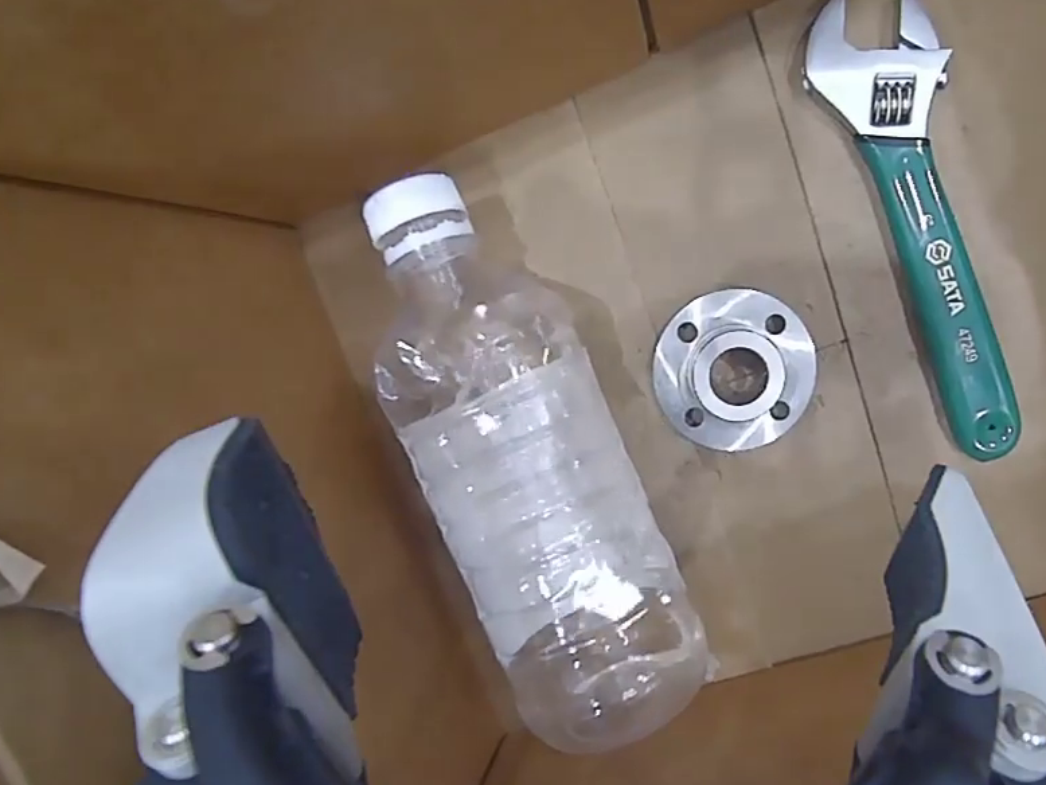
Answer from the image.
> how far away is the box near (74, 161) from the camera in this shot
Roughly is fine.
approx. 15 cm
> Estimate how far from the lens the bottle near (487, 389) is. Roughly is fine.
approx. 19 cm
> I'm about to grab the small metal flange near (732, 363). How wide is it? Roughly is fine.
approx. 6 cm
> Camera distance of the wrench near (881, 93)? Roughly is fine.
approx. 20 cm
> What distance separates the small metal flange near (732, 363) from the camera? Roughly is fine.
approx. 23 cm
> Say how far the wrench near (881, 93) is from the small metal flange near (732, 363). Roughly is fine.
approx. 10 cm
